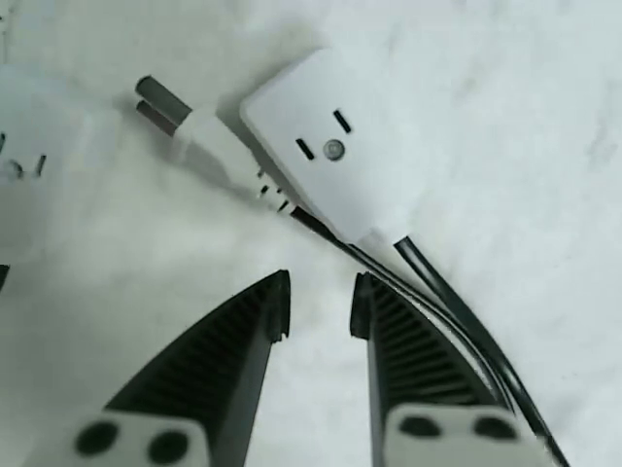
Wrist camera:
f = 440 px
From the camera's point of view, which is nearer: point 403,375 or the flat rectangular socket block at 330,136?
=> point 403,375
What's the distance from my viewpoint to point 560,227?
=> 140 millimeters
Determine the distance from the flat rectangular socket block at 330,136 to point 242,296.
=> 54 millimeters
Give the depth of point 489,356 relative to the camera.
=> 151 millimeters
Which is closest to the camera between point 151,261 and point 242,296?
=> point 242,296
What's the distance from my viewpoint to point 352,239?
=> 142 millimeters
